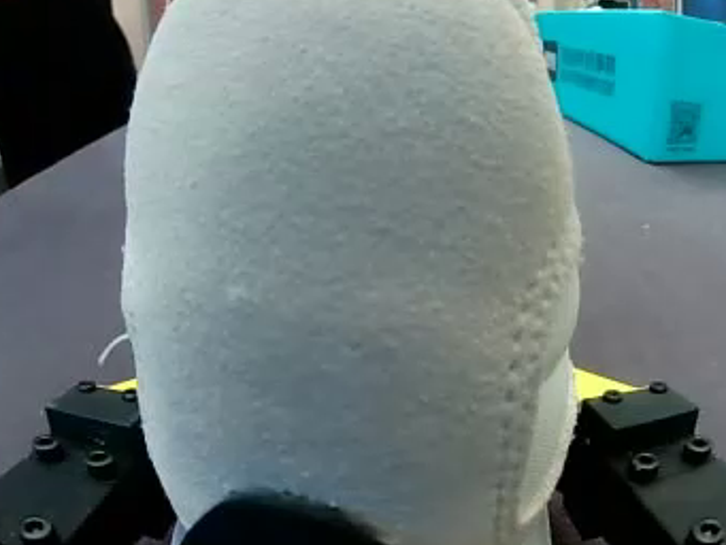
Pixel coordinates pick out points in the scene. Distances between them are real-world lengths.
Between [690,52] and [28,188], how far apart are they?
65.9cm

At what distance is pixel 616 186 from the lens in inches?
11.88

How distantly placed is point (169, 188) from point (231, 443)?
0.03 meters

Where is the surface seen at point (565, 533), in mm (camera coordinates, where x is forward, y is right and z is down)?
(97, 52, 73)

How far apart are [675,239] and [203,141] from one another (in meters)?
0.27

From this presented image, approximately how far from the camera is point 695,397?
0.411 ft

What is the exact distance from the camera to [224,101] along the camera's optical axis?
4.6 cm

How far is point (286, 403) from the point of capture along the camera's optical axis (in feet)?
0.16

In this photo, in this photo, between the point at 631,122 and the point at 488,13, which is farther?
the point at 631,122

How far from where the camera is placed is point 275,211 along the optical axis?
47 millimetres

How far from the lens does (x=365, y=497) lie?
4.9 centimetres

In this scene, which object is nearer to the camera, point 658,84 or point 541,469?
point 541,469

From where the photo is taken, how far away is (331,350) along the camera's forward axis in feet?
0.15

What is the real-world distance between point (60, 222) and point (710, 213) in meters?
0.48

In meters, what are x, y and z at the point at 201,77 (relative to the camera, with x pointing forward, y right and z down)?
(0.047, -0.019, -0.022)

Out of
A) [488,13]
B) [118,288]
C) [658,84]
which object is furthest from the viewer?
[658,84]

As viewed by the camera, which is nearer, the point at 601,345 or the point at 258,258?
the point at 258,258

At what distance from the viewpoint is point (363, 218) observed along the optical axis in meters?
0.05

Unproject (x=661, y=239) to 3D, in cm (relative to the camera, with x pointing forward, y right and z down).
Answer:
(22.4, 17.6, -1.3)

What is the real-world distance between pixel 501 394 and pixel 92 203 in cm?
36.8

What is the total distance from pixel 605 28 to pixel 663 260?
30.9cm

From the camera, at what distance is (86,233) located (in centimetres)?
26.9

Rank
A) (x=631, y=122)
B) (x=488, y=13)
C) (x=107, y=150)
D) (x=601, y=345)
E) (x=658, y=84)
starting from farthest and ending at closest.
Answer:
(x=107, y=150), (x=631, y=122), (x=658, y=84), (x=601, y=345), (x=488, y=13)
